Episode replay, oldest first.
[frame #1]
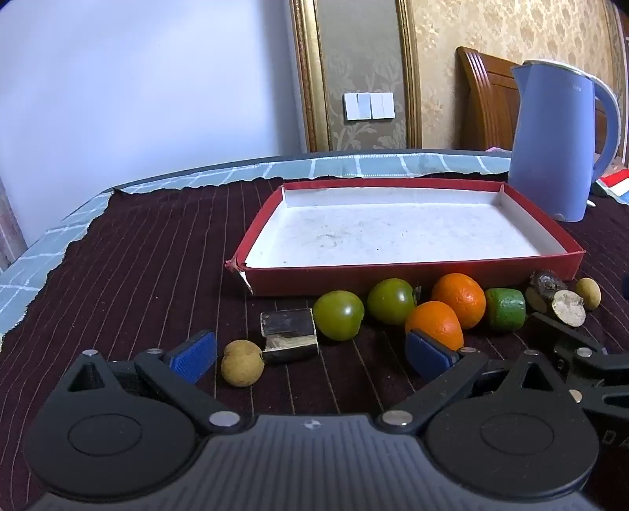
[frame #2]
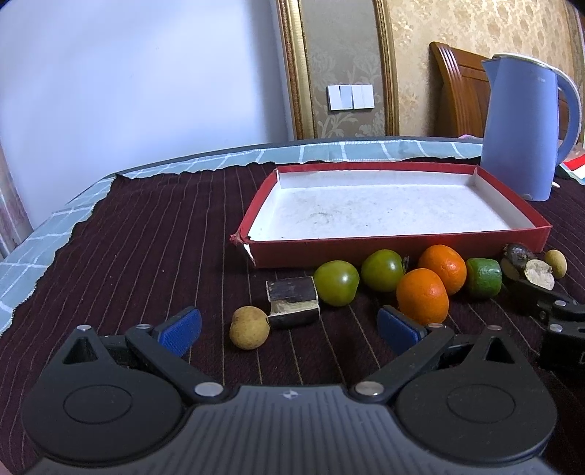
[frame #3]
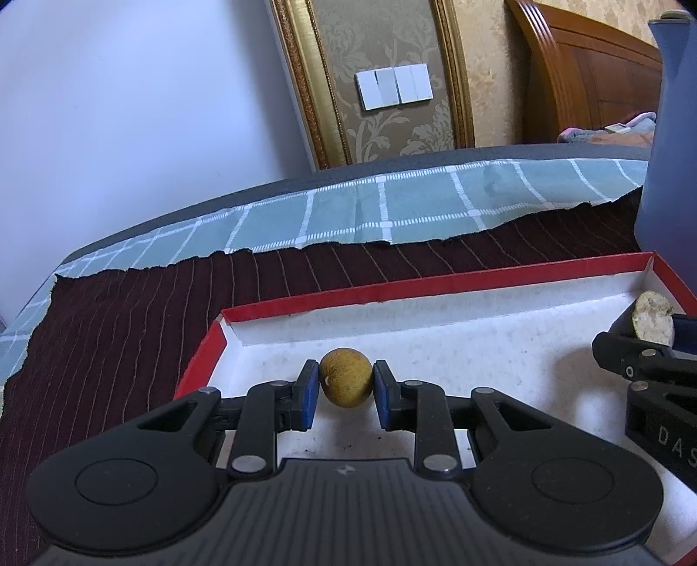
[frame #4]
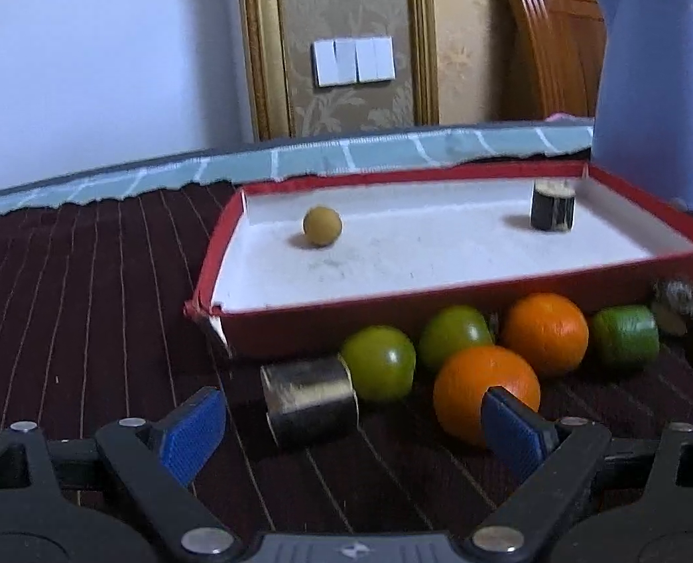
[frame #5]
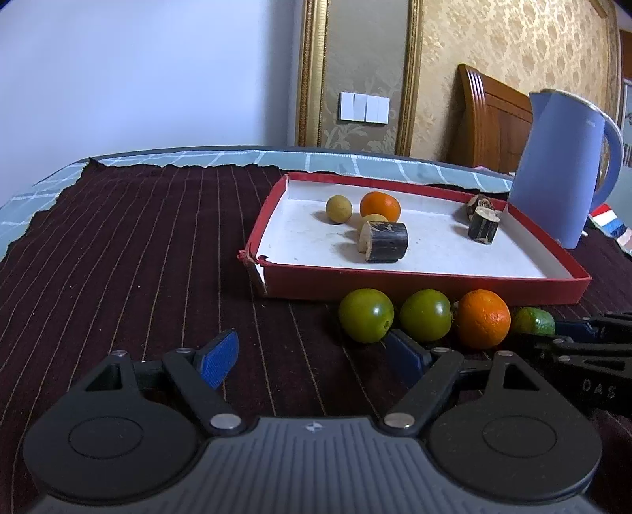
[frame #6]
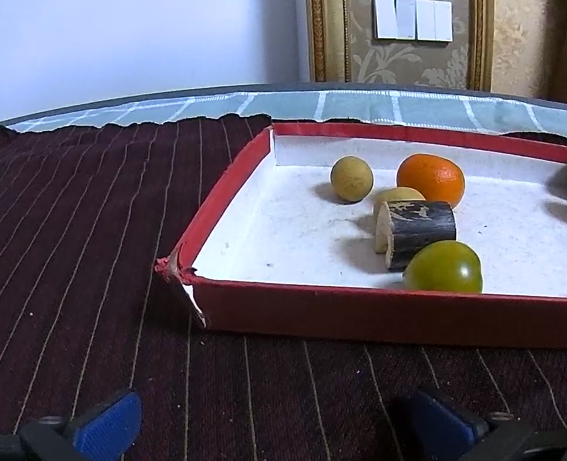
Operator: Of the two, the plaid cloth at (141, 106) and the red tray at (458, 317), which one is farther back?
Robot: the plaid cloth
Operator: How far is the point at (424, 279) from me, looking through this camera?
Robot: about 17.5 cm
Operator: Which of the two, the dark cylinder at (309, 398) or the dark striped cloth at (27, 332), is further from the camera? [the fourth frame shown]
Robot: the dark striped cloth
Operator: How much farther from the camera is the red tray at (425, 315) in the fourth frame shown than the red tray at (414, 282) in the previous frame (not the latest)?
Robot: 4.8 cm
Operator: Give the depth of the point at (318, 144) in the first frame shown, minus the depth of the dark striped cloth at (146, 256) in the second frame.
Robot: 57.2 cm
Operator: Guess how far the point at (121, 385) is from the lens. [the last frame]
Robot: about 16.6 cm
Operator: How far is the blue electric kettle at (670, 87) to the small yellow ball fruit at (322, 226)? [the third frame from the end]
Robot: about 34.7 cm
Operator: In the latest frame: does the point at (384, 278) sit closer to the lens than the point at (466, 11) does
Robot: yep
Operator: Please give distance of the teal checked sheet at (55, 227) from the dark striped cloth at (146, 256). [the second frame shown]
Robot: about 38.5 cm
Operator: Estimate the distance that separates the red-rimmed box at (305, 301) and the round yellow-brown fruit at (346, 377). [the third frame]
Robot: about 7.1 cm
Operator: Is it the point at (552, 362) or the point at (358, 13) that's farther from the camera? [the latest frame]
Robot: the point at (358, 13)
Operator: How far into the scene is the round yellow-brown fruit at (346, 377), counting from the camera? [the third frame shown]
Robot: about 14.0 cm
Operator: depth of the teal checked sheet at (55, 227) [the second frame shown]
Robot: about 44.2 cm
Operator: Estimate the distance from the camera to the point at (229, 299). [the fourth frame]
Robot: about 28.2 cm
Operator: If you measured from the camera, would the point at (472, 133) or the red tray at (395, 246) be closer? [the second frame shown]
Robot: the red tray at (395, 246)
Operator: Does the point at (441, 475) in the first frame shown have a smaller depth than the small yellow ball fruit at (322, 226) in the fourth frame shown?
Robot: yep
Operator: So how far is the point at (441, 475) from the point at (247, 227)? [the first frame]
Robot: about 35.1 cm
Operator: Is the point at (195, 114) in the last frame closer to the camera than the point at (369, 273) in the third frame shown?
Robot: nope
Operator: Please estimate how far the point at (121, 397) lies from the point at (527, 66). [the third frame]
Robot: about 114.2 cm
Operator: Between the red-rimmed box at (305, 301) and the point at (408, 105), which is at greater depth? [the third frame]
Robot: the point at (408, 105)
